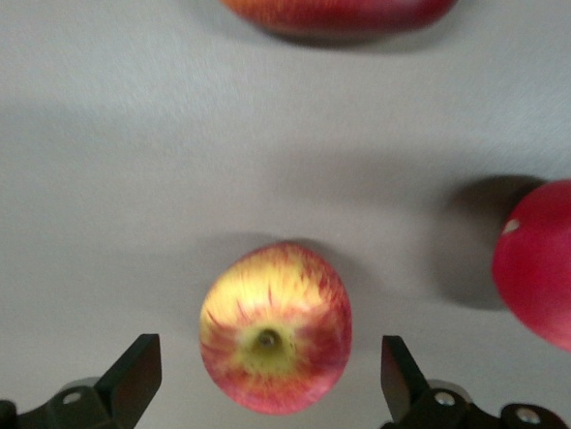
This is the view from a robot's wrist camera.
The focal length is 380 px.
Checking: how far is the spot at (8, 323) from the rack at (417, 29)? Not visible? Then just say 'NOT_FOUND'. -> NOT_FOUND
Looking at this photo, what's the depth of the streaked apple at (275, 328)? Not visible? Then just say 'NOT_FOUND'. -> 0.160 meters
